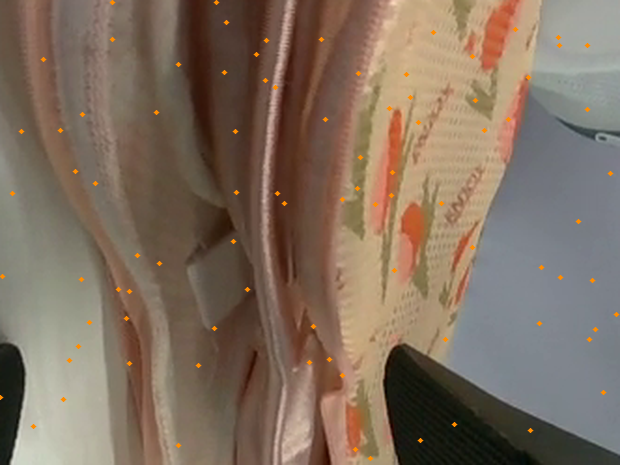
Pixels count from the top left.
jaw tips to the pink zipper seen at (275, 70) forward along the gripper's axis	1.6 cm.
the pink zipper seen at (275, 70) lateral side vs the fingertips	Right.
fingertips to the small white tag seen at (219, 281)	3.7 cm.
